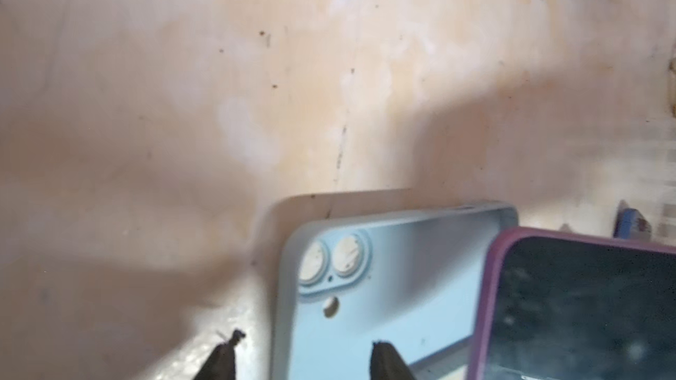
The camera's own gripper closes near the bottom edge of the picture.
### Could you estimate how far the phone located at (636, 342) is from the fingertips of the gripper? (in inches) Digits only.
4.4

